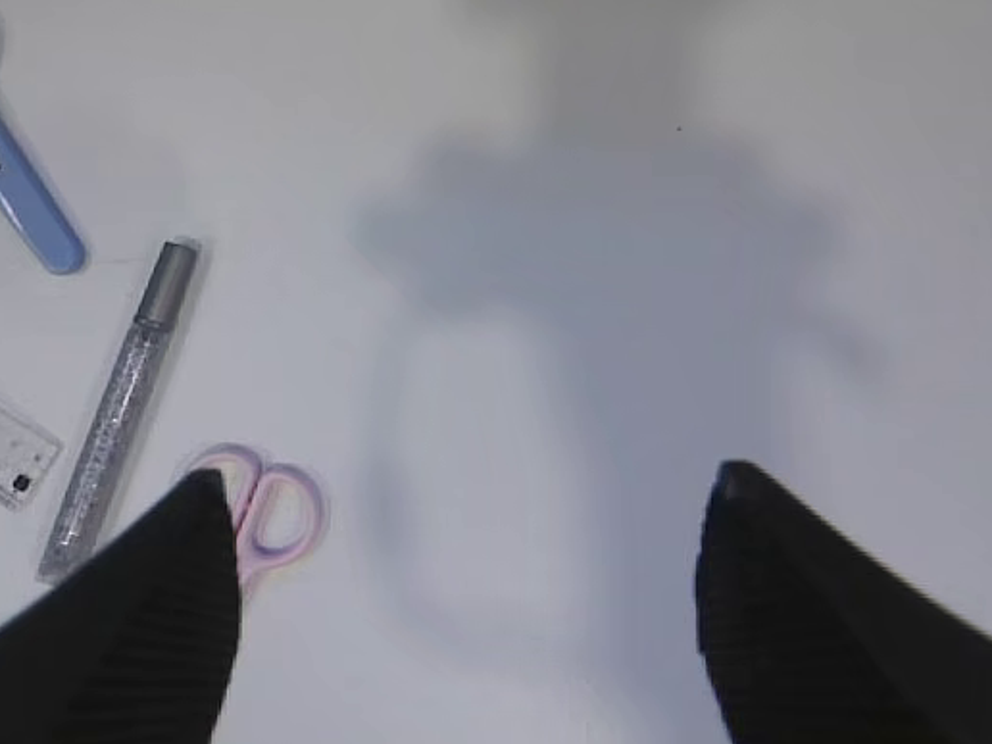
tool tip to the pink scissors near (256, 485), distance please
In cm, please. A rough figure will do. 24 centimetres
How far must you still advance to be level with the silver glue pen near (131, 383), in cm? A rough figure will do. 21 centimetres
What lateral offset separates the silver glue pen near (131, 383) from the gripper's fingertips, in cm? A rough figure will do. 12 centimetres left
